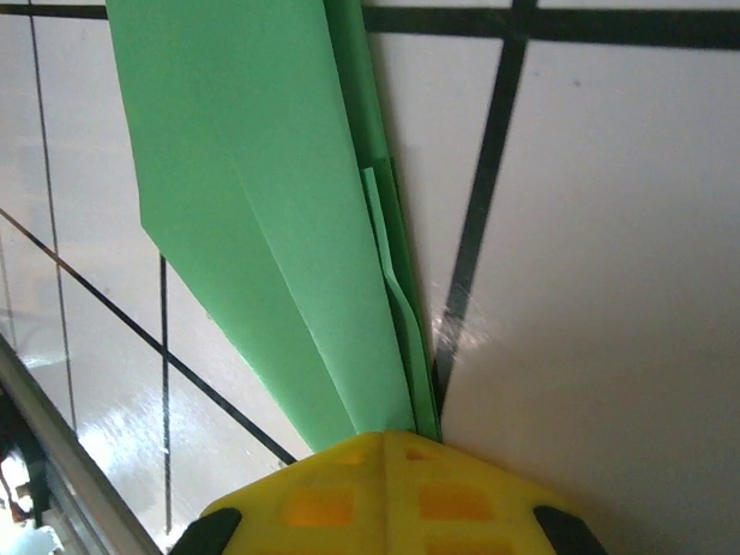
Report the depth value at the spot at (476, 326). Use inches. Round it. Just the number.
3
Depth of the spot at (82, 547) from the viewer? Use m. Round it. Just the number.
0.28
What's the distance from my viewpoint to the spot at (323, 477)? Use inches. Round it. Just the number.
3
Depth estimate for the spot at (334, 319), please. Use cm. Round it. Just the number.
9
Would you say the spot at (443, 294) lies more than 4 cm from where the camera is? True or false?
true
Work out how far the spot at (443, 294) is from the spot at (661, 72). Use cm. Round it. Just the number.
4
